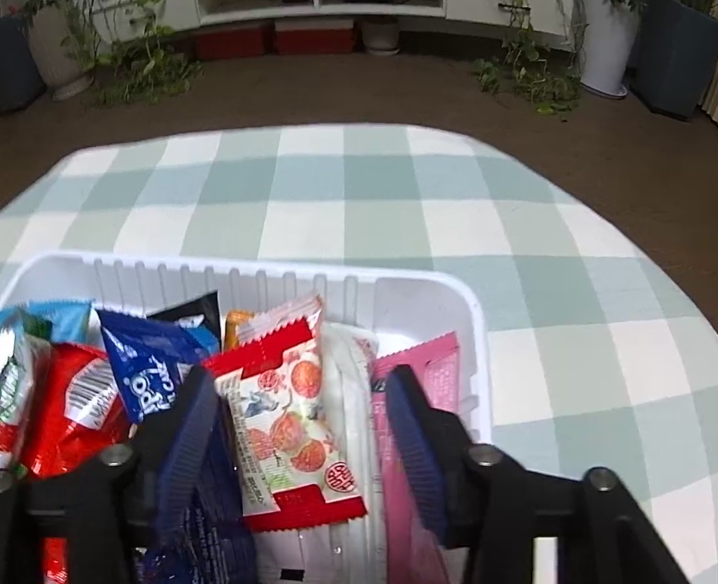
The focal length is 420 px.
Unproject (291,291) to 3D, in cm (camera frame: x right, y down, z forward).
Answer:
(-3.5, 0.0, 21.4)

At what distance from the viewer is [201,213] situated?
272mm

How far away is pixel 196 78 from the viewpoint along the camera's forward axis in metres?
1.474

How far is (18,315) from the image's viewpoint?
16.5 centimetres

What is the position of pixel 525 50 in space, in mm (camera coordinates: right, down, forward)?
(670, -897, 1319)

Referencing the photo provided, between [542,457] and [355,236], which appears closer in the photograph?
[542,457]

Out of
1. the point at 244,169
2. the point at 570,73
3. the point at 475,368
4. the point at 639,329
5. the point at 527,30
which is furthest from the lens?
the point at 570,73

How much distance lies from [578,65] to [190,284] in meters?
1.863

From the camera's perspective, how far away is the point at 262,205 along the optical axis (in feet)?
0.906

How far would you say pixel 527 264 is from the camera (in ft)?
0.810

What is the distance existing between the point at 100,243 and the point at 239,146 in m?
0.140

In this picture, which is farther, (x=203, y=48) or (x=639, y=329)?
(x=203, y=48)

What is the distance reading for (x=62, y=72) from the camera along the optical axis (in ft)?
4.573

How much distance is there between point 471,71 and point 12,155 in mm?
1952

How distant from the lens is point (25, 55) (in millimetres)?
1320

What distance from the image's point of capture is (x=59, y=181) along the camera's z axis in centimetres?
30.3

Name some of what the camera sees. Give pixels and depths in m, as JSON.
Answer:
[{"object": "dark blue packet", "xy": [189, 561], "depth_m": 0.100}, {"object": "tray", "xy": [469, 314], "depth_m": 0.190}, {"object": "pink packet", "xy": [408, 533], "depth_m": 0.132}]

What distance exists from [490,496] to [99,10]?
6.635 ft
